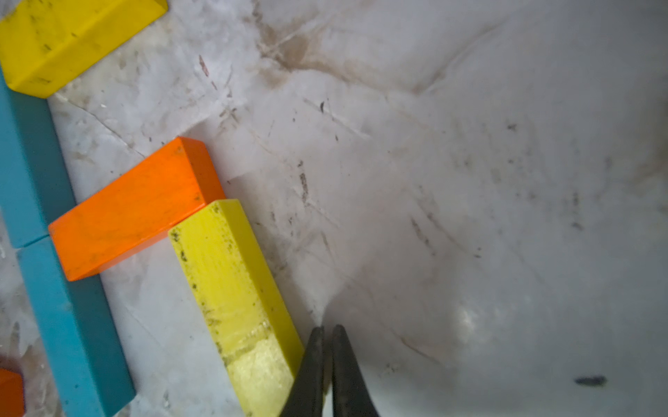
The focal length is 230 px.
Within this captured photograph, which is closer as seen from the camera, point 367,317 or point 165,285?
point 367,317

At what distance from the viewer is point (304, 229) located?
97 mm

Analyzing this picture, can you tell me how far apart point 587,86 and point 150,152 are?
0.17 metres

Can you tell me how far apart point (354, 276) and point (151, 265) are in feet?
0.34

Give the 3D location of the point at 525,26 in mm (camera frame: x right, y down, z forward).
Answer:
(63, -54, 75)

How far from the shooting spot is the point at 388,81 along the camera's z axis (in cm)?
8.6

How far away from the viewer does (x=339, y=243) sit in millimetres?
94

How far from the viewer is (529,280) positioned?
0.260 feet

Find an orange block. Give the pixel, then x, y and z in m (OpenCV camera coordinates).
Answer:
[134, 205], at (-0.083, 0.000, 0.100)

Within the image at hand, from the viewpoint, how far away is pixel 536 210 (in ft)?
0.25

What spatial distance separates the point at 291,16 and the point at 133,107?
0.09 metres

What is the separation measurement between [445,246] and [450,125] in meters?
0.04

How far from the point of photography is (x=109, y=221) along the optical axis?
104mm

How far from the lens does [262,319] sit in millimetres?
89

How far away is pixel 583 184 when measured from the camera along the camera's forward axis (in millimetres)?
74

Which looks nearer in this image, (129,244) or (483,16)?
(483,16)

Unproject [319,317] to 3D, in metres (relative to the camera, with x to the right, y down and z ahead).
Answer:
(-0.004, 0.043, 0.098)
